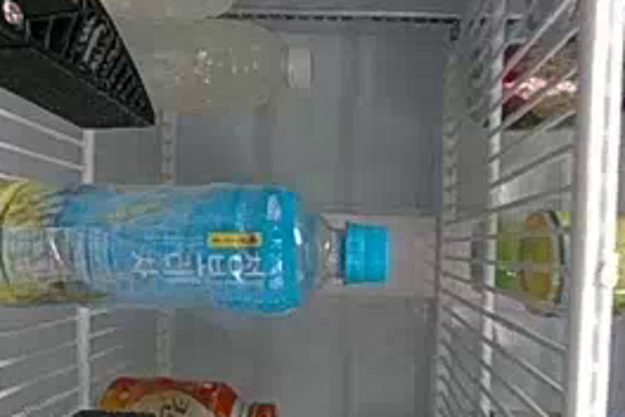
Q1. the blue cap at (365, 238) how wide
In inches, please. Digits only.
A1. 0.9

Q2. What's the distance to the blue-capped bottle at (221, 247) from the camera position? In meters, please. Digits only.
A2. 0.239

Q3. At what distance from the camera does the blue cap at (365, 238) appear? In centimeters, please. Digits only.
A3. 25.5

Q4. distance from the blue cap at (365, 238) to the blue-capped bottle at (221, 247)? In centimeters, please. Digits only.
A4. 7.0

